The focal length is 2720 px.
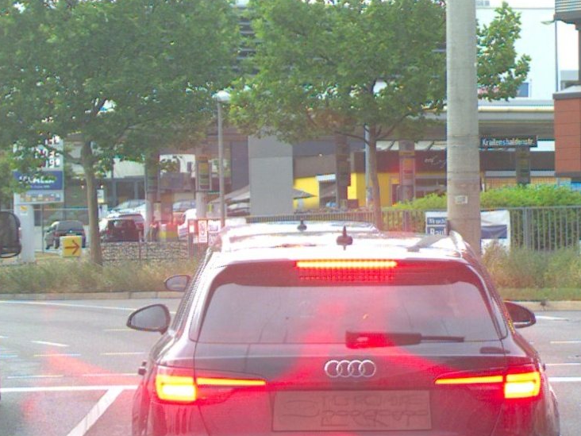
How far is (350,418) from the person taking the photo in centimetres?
1056

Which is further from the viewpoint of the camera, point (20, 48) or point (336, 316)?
point (20, 48)

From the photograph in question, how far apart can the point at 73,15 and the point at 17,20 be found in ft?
4.42

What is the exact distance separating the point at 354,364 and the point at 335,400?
0.16 metres

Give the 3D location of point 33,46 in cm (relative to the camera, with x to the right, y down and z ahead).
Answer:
(-575, -381, 6139)

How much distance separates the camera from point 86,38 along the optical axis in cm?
5796

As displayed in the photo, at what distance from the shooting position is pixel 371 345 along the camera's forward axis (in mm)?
10690

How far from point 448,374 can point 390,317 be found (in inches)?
12.8

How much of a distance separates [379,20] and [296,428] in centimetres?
4091

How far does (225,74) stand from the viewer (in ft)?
205

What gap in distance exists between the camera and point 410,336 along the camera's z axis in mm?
10575

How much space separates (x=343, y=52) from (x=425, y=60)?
62.7 inches

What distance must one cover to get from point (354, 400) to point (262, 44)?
5393 cm

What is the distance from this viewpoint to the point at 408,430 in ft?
34.9

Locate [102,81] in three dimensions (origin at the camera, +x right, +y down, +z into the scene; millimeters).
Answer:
(-4039, -2926, 58953)

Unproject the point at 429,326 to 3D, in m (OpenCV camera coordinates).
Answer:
(0.54, 0.42, 10.59)

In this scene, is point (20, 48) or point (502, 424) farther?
point (20, 48)

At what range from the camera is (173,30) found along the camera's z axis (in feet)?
194

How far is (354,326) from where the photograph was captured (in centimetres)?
1059

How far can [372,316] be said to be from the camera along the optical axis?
1067 centimetres
